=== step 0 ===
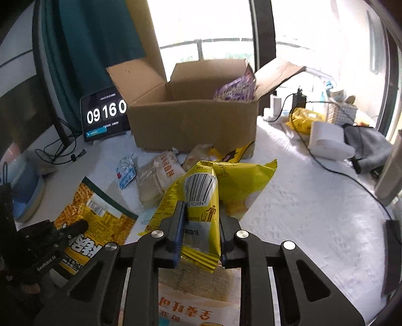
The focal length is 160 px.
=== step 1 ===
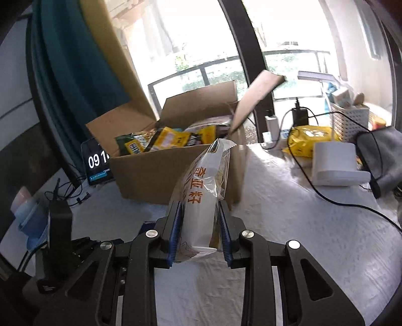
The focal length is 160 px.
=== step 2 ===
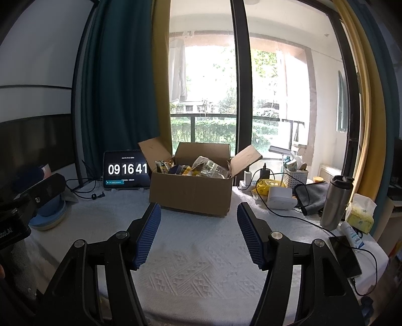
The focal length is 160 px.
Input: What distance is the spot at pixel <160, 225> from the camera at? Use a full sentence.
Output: Relative to the camera, the spot at pixel <160, 225> sits at a depth of 43.3 cm.
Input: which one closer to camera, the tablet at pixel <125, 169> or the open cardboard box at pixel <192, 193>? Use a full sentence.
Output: Of the tablet at pixel <125, 169> and the open cardboard box at pixel <192, 193>, nearest the camera position is the open cardboard box.
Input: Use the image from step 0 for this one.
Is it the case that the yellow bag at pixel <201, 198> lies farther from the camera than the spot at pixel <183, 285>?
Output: no
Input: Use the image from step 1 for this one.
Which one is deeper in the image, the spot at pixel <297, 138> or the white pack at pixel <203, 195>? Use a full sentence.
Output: Of the pair the white pack at pixel <203, 195> and the spot at pixel <297, 138>, the one farther out is the spot at pixel <297, 138>.
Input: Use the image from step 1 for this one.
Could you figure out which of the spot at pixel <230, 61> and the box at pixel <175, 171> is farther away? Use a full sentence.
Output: Comparing the spot at pixel <230, 61> with the box at pixel <175, 171>, the object at greater depth is the spot at pixel <230, 61>.
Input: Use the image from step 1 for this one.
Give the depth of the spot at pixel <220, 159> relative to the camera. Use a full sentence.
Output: The camera is separated from the spot at pixel <220, 159> by 13.2 cm.
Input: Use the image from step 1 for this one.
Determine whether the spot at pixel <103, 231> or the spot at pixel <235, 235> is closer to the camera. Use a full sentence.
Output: Of the spot at pixel <235, 235> and the spot at pixel <103, 231>, the one nearer the lens is the spot at pixel <235, 235>.
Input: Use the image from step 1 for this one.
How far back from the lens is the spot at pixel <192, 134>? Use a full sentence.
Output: The spot at pixel <192, 134> is at a depth of 31.4 cm.
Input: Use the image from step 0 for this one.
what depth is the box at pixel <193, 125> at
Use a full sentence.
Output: The camera sees the box at pixel <193, 125> at a depth of 28.4 cm.
